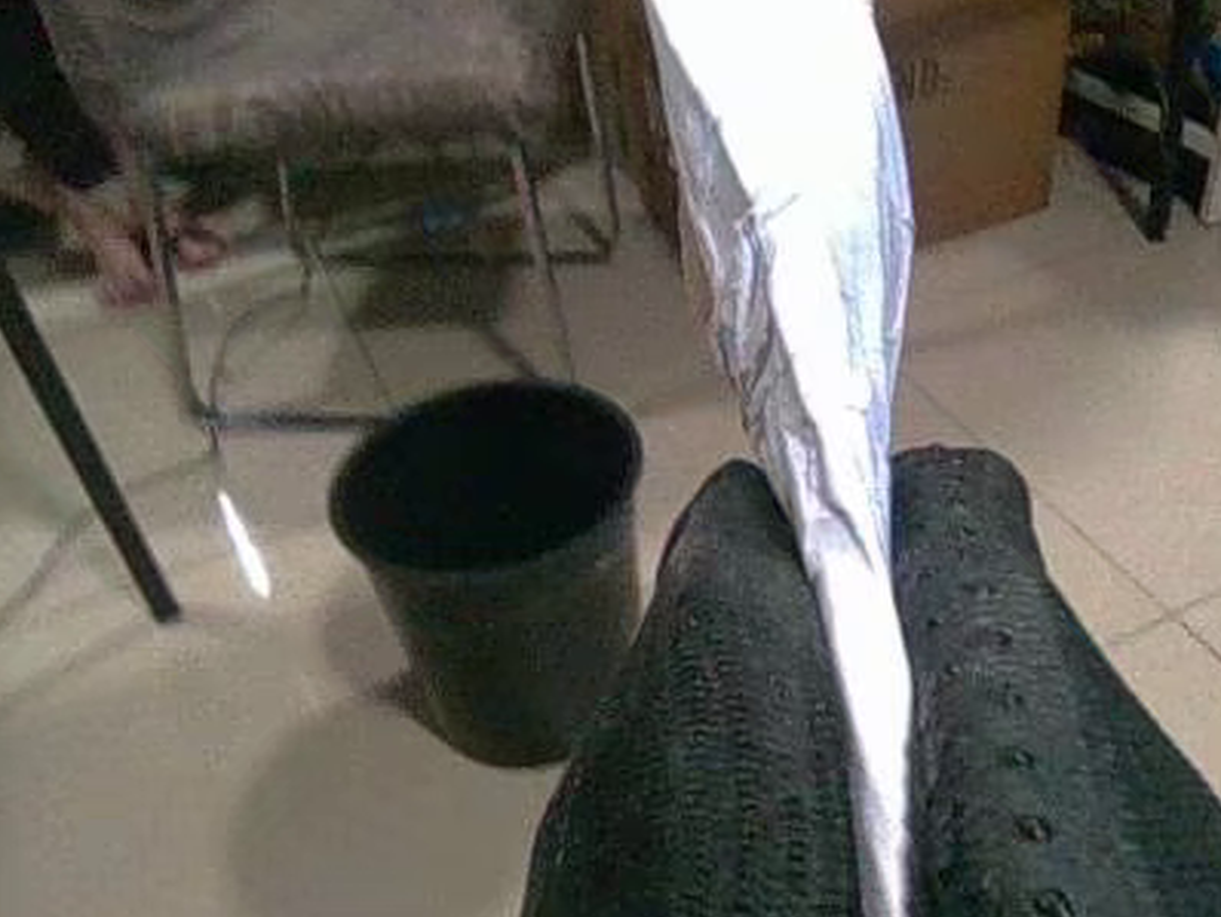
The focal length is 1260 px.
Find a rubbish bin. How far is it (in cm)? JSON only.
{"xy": [544, 473], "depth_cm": 105.0}
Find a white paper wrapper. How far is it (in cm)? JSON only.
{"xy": [762, 13], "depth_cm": 10.3}
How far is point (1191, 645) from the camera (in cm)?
106.9
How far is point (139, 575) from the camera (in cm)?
112.2
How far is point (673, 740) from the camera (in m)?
0.064
